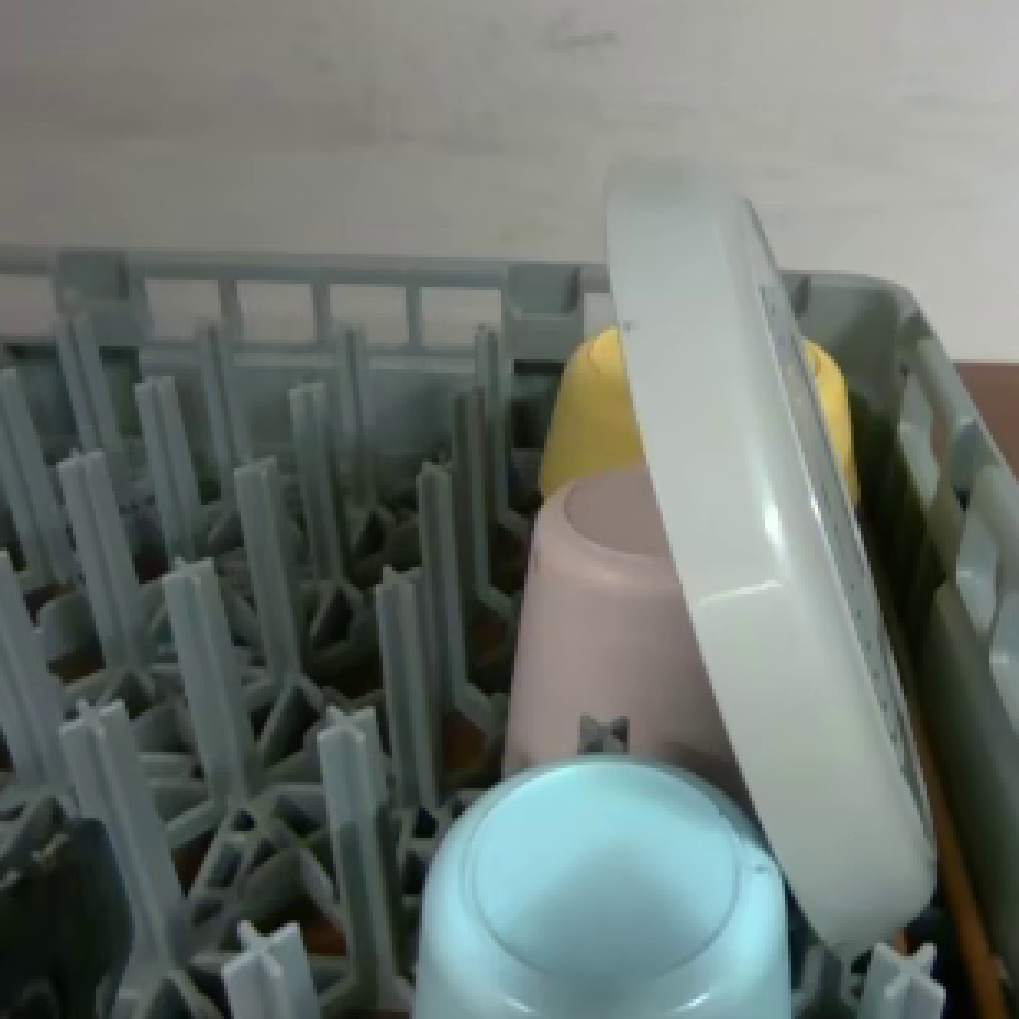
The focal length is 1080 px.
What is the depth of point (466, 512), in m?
0.395
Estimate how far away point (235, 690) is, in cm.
28.6
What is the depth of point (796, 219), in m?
0.589
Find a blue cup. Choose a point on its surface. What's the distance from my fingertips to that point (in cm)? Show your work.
Where the fingertips would meet: at (646, 872), depth ≈ 9.5 cm
Blue cup: at (601, 974), depth ≈ 15.4 cm
Forward = object depth − fingertip depth = 15.4 − 9.5 = 5.9 cm
Right of the fingertips ≈ -0.7 cm
Down from the fingertips ≈ 3.6 cm
Total distance = √(forward² + right² + down²) = √(5.9² + (-0.7)² + 3.6²) = 6.9 cm
